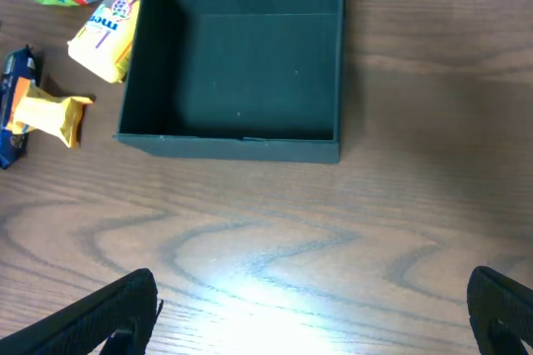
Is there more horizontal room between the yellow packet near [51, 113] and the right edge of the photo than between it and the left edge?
Yes

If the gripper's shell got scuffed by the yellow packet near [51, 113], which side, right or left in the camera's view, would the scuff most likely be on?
Left

